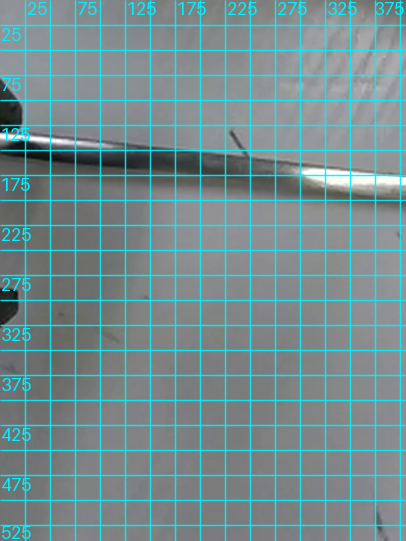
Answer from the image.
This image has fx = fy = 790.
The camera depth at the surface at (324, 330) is 15.6 centimetres.
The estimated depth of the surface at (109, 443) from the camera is 16.4 centimetres.
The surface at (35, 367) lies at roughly 16.5 centimetres from the camera.
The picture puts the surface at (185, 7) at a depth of 15.4 centimetres.
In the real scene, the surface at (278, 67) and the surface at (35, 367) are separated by 7.9 centimetres, point to point.
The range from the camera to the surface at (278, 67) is 15.3 centimetres.
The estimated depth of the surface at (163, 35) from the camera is 15.6 centimetres.
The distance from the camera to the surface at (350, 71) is 15.1 centimetres.
